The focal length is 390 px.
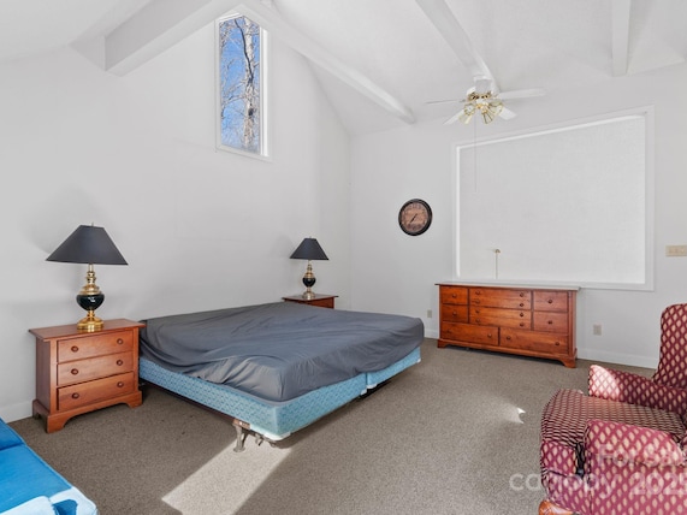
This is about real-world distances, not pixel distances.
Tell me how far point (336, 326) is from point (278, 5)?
13.0 feet

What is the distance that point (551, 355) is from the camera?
4.05 metres

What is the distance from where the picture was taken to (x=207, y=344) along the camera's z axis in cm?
262

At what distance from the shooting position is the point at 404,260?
18.4 feet

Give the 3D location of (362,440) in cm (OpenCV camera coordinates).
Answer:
(12, 113, 239)

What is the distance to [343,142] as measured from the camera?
6005 millimetres

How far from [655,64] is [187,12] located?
4.35 m

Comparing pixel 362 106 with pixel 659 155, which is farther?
pixel 362 106

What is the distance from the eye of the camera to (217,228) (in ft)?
13.6

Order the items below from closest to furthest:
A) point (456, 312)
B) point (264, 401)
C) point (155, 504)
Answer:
point (155, 504) < point (264, 401) < point (456, 312)

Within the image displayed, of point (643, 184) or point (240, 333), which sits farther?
point (643, 184)

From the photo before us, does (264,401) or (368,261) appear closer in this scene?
(264,401)

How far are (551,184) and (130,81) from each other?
4578mm

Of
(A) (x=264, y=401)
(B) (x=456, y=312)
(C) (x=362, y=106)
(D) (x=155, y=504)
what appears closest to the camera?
(D) (x=155, y=504)

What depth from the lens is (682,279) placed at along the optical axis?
379 cm

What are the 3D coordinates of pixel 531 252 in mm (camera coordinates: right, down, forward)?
(2289, -66, 4760)

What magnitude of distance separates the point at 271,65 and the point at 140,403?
4046 mm

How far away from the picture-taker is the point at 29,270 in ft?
9.20

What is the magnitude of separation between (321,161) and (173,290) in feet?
9.29

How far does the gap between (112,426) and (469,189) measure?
4.62m

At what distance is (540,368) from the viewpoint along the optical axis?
3.92 metres

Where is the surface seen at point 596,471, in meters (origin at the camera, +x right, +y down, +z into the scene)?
(0.95, 0.80, 1.47)

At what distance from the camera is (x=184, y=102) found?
12.6 feet
